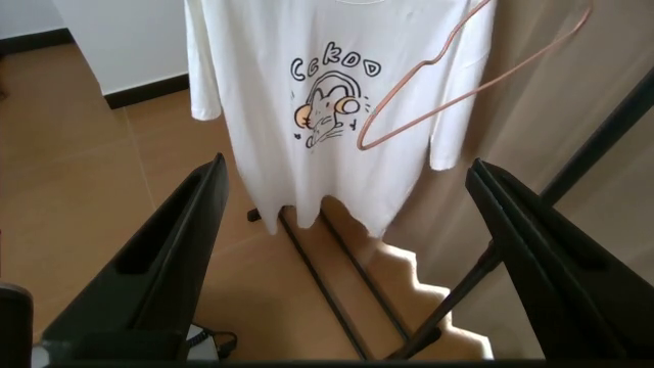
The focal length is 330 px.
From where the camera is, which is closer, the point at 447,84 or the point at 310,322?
the point at 447,84

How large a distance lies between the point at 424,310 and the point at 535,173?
29.23 inches

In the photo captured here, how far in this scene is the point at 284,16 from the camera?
20.79 inches

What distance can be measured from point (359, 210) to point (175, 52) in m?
1.454

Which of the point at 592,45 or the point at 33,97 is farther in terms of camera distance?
the point at 33,97

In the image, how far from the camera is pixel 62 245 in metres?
1.259

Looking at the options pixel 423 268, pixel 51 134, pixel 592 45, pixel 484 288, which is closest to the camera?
pixel 592 45

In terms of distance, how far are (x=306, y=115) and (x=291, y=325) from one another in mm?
830

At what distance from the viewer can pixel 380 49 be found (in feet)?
1.933

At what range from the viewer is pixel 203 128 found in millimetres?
1737

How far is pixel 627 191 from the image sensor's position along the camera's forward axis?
0.564 meters

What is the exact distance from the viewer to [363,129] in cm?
74.7

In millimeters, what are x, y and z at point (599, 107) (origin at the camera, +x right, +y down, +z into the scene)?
(471, -137, 556)

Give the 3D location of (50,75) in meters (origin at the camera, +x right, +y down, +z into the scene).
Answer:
(-1.640, -0.668, 1.904)

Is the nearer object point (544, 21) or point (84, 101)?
point (544, 21)

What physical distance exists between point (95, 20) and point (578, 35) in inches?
72.06

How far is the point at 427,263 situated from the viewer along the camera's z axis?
4.086 feet

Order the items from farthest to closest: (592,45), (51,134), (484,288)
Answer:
(51,134), (484,288), (592,45)

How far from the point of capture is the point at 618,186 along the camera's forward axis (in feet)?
1.880

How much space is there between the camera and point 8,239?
125.1 cm

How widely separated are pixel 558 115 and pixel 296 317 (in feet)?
3.331

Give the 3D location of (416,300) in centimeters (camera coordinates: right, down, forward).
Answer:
(35.2, 44.1, 127.8)

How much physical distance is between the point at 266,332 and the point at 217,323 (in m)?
0.178
